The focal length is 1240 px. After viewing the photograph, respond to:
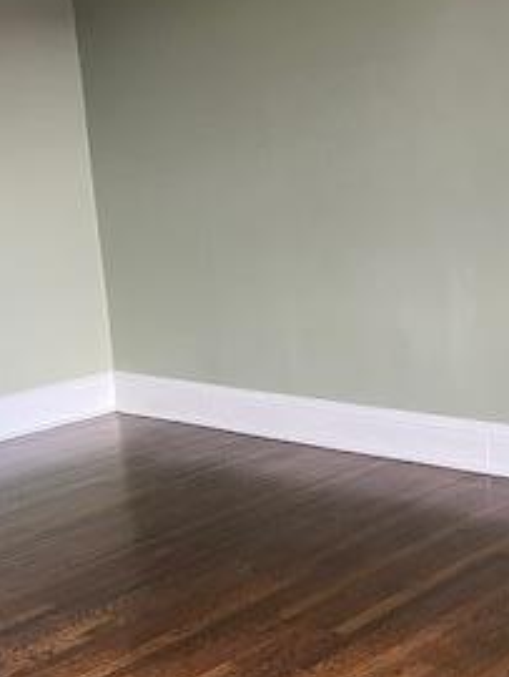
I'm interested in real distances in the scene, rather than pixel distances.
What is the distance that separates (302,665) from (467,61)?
2.39 metres

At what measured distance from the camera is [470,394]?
4775 millimetres

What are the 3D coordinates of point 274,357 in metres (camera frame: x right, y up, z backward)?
(0.09, -0.09, -5.51)

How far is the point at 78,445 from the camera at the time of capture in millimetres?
5724

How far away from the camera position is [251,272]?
5549 millimetres

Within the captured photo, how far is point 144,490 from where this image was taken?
493 centimetres

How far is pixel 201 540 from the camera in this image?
426 cm

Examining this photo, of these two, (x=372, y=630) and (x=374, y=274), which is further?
(x=374, y=274)

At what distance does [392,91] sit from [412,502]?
1578mm

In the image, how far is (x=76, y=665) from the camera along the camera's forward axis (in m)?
3.32

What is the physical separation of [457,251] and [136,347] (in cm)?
202

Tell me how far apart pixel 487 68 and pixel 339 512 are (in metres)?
1.67

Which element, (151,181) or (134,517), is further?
(151,181)

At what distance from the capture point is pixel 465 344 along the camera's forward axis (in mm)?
4757

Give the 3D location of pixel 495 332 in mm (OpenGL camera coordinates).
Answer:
(901, 21, -4650)

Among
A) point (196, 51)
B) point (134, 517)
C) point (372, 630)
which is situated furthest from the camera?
point (196, 51)

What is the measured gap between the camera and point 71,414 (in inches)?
243

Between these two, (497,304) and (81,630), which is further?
(497,304)

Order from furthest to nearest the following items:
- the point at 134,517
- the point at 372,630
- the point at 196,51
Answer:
the point at 196,51, the point at 134,517, the point at 372,630

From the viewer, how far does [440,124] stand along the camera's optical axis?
470cm

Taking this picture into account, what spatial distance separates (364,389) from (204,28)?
1.73m

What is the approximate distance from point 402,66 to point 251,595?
7.11 ft

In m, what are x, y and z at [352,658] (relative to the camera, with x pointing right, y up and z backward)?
(0.26, -0.84, -3.22)
